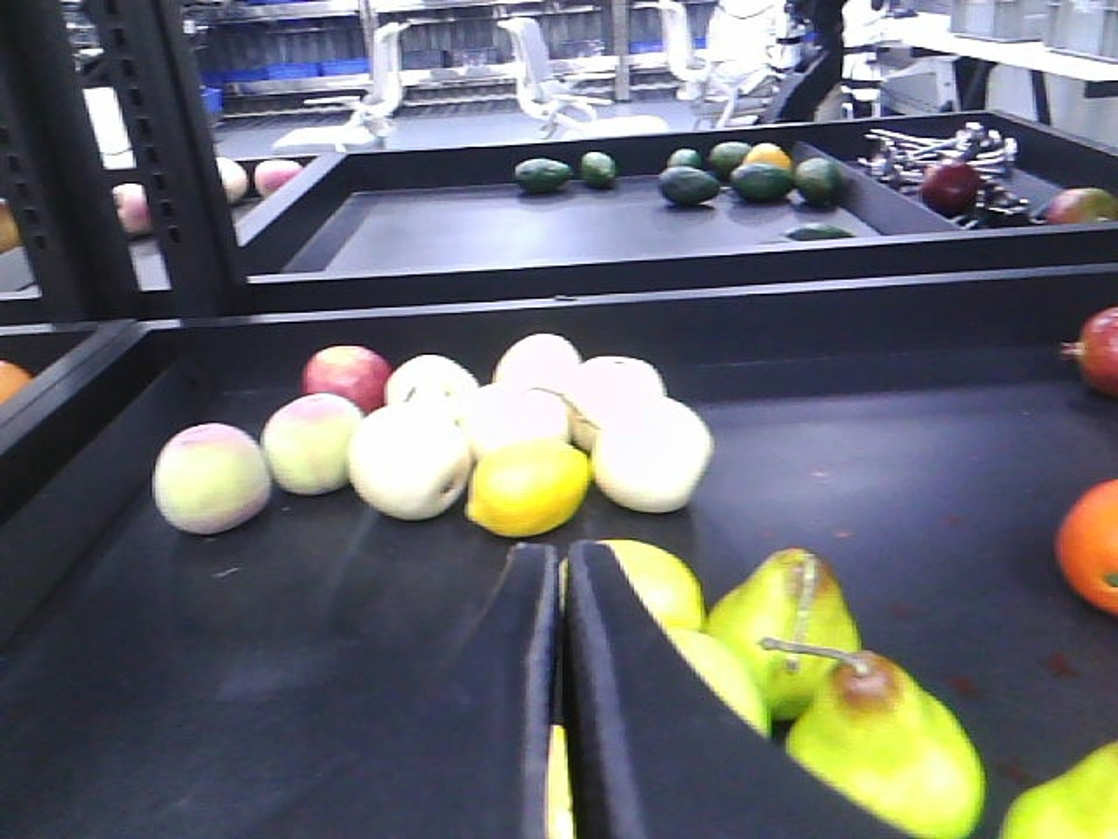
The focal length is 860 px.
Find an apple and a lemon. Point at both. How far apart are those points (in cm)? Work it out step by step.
Apple: pixel (212, 481), depth: about 60.8 cm
Lemon: pixel (530, 485), depth: about 57.8 cm
Offset across the image: about 22.3 cm
Depth offset = 60.8 - 57.8 = 3.0 cm
Straight-line distance = sqrt(offset across the image^2 + depth offset^2) = sqrt(22.3^2 + 3.0^2) = 22.5 cm
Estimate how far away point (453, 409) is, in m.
0.692
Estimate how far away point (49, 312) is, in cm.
87.6
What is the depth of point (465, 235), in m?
1.309
